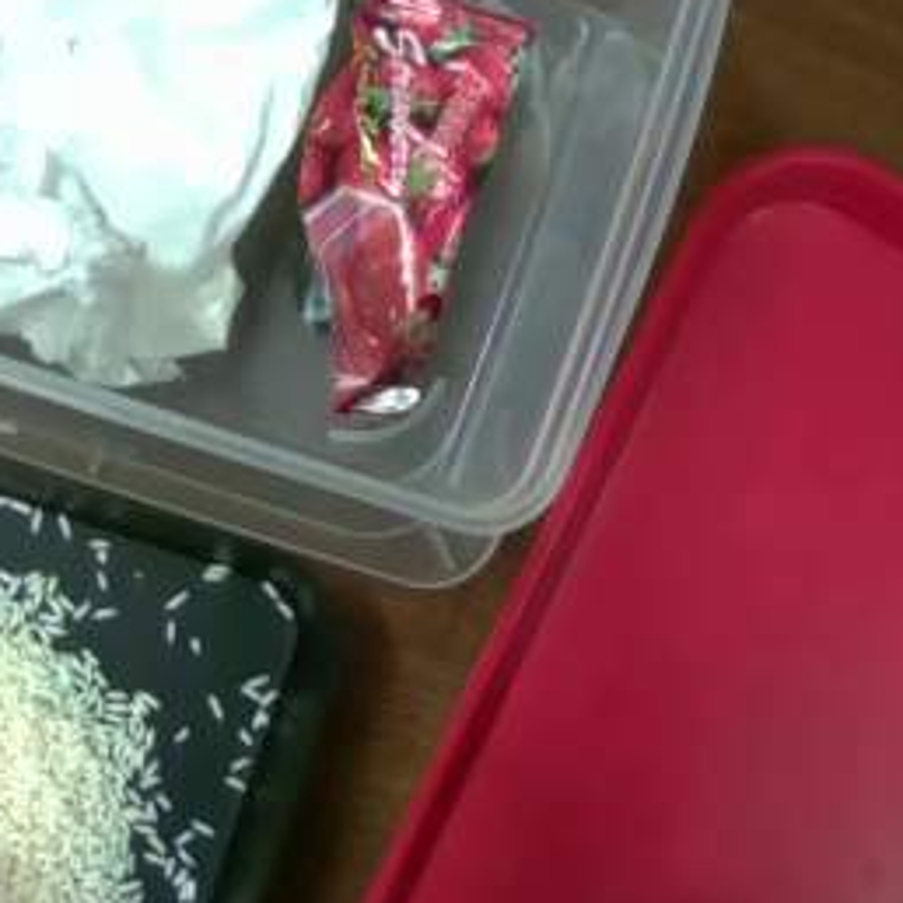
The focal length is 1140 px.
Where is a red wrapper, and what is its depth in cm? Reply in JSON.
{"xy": [407, 117], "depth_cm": 32.5}
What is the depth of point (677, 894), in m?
0.352
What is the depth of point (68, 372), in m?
0.308
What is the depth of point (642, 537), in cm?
35.7
